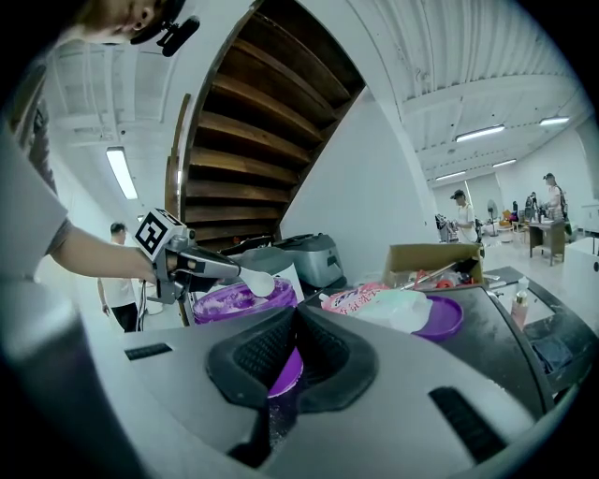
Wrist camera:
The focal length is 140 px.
Q: Locate any tub and estimate the distance from the camera (centimetres).
A: (230, 302), 26.6 cm
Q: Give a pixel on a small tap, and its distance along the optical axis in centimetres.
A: small tap not visible
